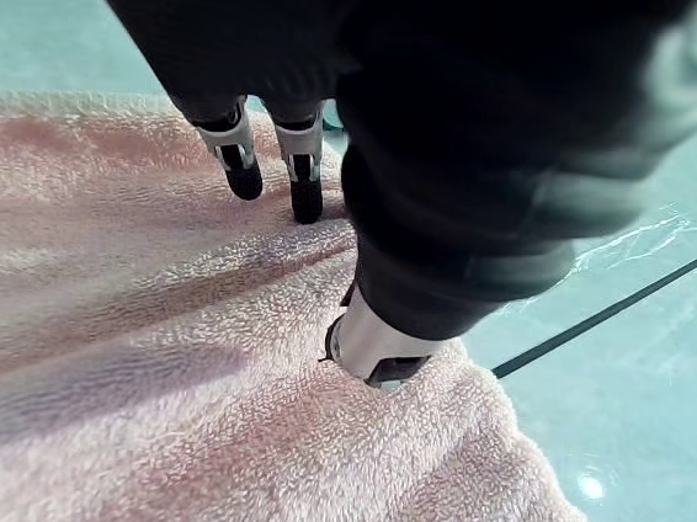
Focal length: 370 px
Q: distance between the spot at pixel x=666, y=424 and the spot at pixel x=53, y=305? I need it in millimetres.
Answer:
Around 260 mm
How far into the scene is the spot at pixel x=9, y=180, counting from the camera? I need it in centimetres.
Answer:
Around 16.1 cm
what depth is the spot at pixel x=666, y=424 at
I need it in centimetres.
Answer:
Around 16.6 cm
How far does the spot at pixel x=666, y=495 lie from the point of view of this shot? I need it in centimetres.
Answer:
Around 14.5 cm
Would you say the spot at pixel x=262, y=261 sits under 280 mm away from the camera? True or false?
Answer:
True
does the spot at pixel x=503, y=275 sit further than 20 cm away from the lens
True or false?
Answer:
False
